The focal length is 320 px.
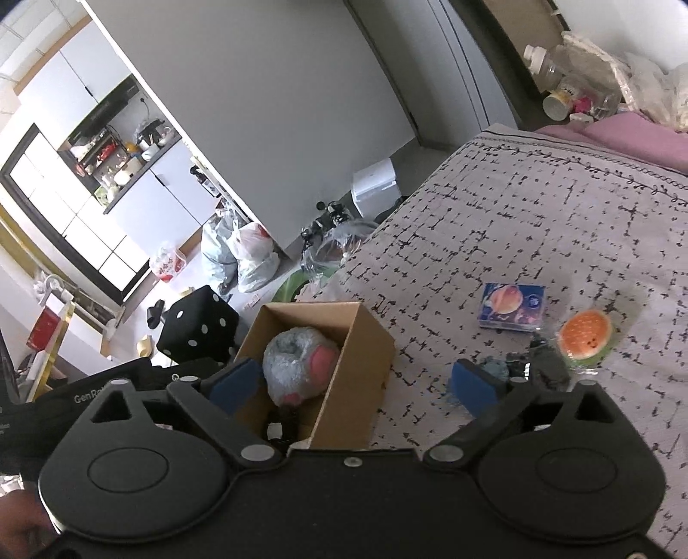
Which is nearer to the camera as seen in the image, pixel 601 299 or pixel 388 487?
pixel 388 487

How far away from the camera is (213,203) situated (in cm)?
225.7

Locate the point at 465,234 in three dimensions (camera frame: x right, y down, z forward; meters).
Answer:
(0.156, -0.068, 0.427)

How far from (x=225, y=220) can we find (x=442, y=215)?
125.9 cm

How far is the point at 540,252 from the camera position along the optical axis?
34.7 cm

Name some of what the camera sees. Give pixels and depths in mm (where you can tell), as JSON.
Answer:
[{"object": "pink pillow", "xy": [619, 138]}, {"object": "tissue pack", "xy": [512, 308], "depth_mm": 306}, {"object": "pink sole", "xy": [324, 366], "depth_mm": 360}]

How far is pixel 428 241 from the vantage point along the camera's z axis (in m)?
0.46

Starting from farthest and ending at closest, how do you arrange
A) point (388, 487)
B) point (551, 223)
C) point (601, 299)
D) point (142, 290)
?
1. point (142, 290)
2. point (551, 223)
3. point (601, 299)
4. point (388, 487)

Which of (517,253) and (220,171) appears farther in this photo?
(220,171)

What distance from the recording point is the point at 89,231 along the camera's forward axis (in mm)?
2121

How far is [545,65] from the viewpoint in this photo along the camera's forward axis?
454 mm

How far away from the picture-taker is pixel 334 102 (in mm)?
1267

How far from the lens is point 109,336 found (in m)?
2.20

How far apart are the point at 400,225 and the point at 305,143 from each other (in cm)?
98.0

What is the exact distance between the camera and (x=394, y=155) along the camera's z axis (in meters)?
1.55

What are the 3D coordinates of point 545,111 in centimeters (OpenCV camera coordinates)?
(42.9, -38.4, 54.8)

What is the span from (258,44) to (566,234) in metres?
1.28

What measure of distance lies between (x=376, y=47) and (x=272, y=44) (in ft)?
1.63
